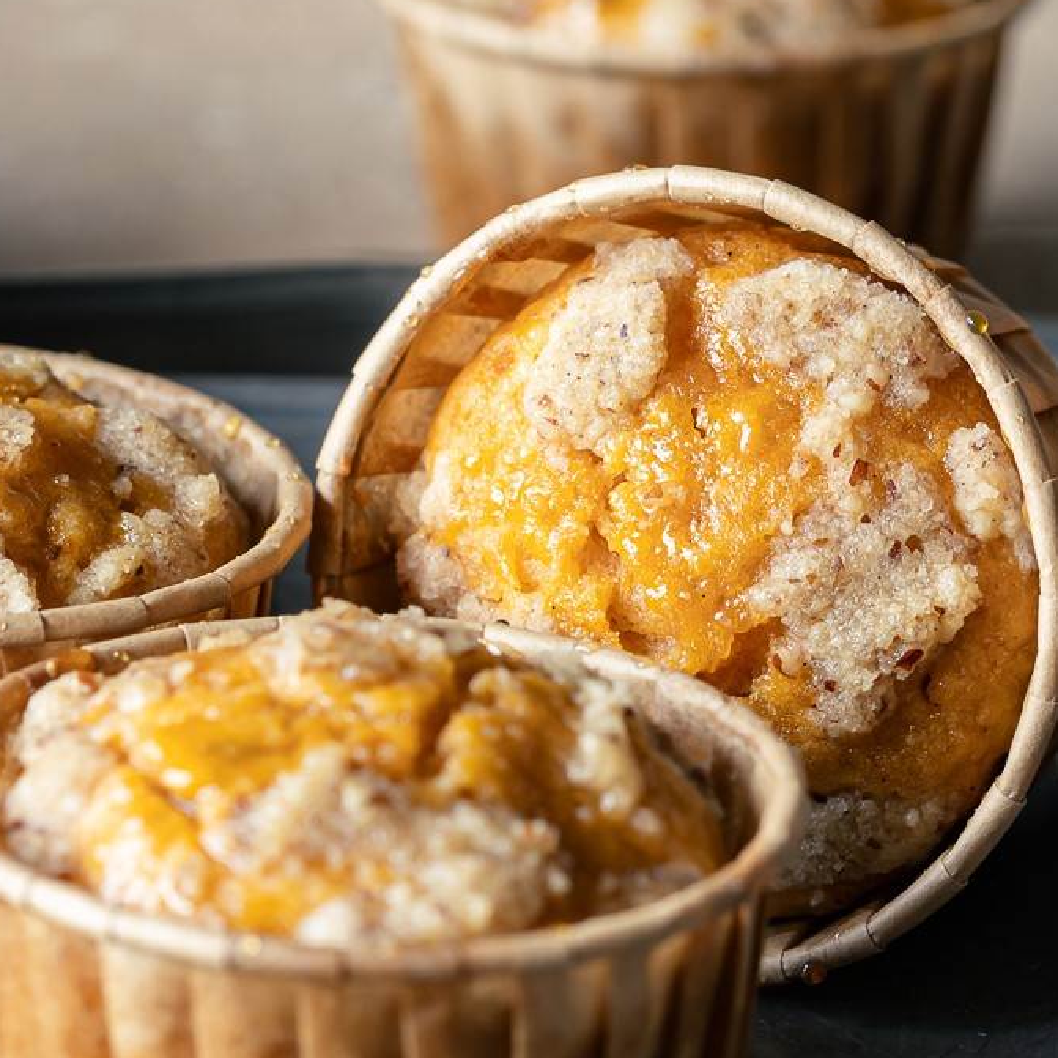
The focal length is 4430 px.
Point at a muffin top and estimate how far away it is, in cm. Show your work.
Position in the image: (356, 786)
Opposite edges: (16, 772), (717, 814)
Size in pixels = sqrt((717 - 16)**2 + (814 - 772)**2) = 702 px
Actual size ~ 5.8 cm
Depth = focal length * actual size / size in pixels = 4430 * 5.8 / 702 = 36.6 cm
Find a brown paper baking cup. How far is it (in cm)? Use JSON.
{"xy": [380, 1044], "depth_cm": 34.9}
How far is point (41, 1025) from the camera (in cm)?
36.2
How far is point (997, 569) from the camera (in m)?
0.419
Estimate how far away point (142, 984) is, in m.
0.351
